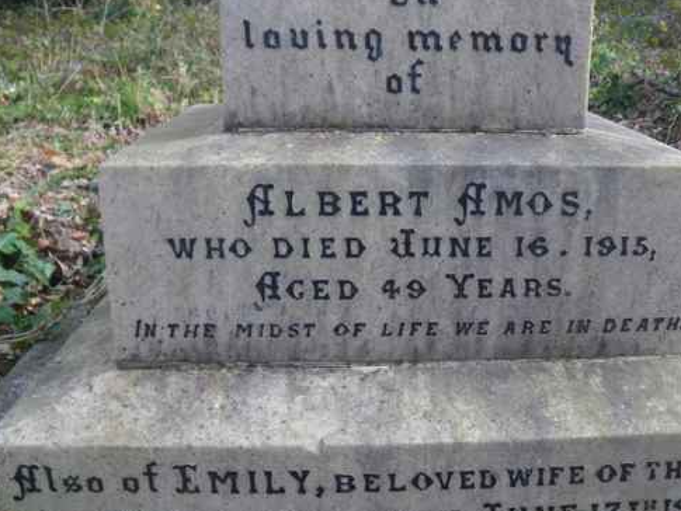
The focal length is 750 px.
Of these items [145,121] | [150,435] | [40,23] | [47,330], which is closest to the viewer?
[150,435]

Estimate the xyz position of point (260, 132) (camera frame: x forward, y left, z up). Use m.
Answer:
(2.19, 0.23, 0.36)

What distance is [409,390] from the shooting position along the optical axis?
6.78 ft

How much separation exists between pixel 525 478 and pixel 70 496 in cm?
117

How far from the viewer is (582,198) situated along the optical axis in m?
2.01

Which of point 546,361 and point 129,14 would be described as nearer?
point 546,361

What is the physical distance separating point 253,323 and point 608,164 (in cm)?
108

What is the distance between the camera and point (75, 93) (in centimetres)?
707

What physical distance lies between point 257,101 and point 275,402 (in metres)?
0.85

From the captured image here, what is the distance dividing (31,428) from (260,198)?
2.70 ft

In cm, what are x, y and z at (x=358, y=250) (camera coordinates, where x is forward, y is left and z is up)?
(206, -5, 1)

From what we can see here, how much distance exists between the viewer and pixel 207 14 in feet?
35.1

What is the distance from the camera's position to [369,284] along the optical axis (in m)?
2.10

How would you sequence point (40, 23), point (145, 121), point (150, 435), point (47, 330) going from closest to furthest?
point (150, 435), point (47, 330), point (145, 121), point (40, 23)

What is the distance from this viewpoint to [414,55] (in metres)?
2.11

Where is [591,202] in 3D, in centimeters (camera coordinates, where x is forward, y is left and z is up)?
(202, -69, 14)

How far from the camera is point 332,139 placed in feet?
7.00

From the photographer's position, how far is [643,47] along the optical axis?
9.56 metres

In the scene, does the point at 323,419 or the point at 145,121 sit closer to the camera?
the point at 323,419

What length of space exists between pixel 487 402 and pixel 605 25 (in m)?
9.96

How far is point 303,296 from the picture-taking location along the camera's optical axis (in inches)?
82.9

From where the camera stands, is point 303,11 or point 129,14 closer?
point 303,11

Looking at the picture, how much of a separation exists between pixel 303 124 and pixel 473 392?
910mm
